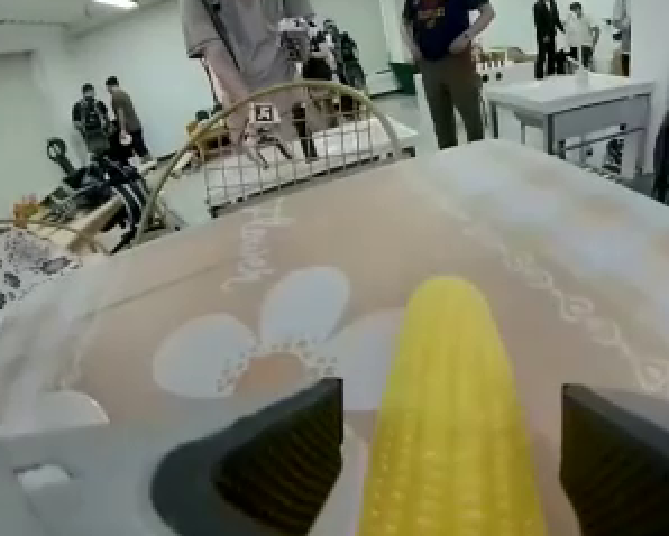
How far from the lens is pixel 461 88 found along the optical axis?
1852 millimetres

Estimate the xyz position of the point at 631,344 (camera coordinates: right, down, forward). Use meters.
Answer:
(0.130, 0.041, 0.114)

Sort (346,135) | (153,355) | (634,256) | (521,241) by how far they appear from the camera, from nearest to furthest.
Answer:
(634,256) → (521,241) → (153,355) → (346,135)

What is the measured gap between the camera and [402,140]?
1015 millimetres

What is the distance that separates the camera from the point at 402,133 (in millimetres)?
1048

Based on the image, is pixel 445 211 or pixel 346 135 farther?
pixel 346 135

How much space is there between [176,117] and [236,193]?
214.69 inches

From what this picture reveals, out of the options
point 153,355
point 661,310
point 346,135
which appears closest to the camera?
point 661,310

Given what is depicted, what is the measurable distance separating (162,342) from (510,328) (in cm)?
21.7

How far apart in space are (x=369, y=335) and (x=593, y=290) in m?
0.12

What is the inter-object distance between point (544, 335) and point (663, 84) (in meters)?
1.73

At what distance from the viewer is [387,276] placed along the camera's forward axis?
21.4cm

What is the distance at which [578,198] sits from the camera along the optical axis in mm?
208

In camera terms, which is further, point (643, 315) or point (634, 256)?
point (634, 256)

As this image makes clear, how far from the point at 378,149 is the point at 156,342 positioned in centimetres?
94.6

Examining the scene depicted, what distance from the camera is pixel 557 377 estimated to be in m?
0.12

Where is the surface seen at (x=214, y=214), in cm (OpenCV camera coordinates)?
(-37.0, -15.6, 105.5)

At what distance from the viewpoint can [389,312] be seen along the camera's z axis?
0.19 meters

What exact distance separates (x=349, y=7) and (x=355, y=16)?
0.19 meters

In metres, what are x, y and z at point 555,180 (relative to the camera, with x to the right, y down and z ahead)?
(0.186, -0.073, 0.238)

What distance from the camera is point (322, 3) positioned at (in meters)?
4.63

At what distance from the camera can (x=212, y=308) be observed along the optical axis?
0.25 meters

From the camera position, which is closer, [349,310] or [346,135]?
[349,310]
